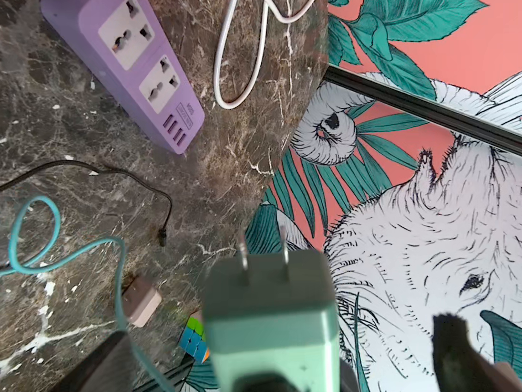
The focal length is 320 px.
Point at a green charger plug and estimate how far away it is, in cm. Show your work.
Position in the image: (268, 300)
Edges: (205, 332), (338, 322)
Size in the image = √((338 - 205)² + (332 - 322)²) = 133 px
Real size ≈ 3.9 cm
Distance from the camera = focal length · real size / size in the image = 320 · 3.9 / 133 = 9.4 cm
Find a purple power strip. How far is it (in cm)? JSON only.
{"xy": [84, 11], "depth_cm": 17.9}
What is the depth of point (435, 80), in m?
0.730
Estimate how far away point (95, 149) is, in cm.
25.9
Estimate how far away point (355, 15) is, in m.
0.675
